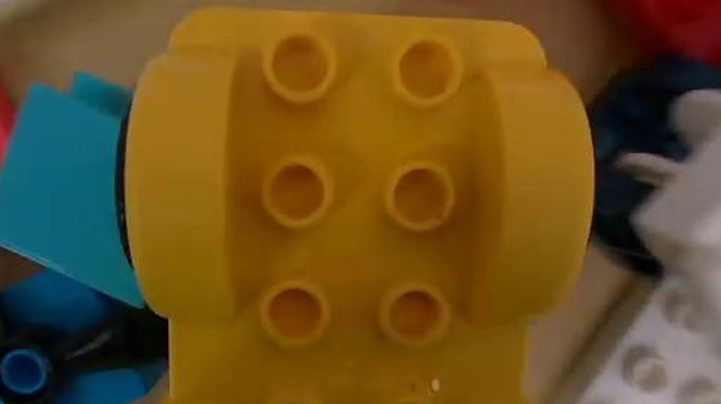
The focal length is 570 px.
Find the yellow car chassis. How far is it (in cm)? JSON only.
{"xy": [354, 258], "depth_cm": 7.4}
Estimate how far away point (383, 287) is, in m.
0.074
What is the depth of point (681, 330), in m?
0.123
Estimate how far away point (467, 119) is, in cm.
7.2
